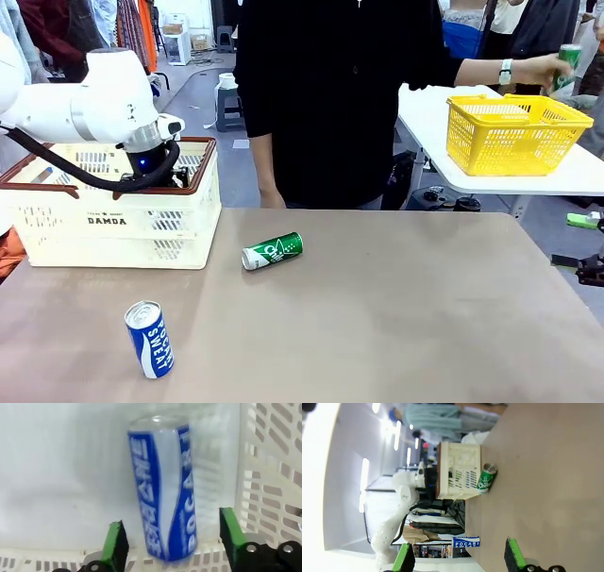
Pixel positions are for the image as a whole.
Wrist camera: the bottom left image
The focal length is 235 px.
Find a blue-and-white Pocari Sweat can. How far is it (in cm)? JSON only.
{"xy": [162, 484], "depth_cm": 18.8}
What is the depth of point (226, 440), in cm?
23.2
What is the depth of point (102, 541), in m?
0.252
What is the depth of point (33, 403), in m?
0.201
